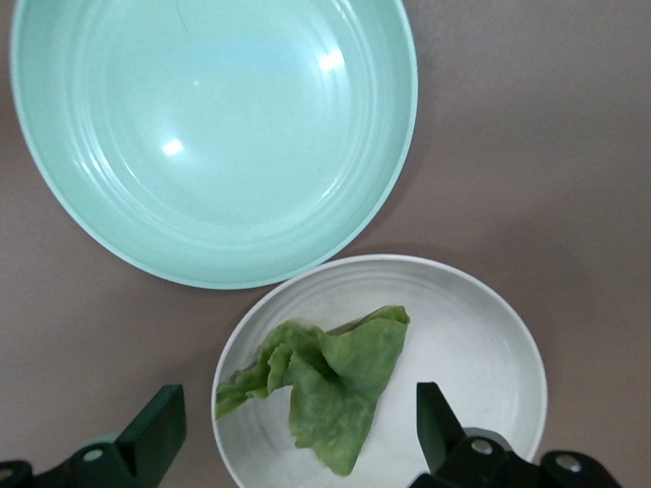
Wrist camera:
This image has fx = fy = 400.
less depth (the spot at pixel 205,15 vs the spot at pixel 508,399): the spot at pixel 205,15
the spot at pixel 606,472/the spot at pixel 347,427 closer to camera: the spot at pixel 606,472
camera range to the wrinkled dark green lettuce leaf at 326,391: 22.6 cm
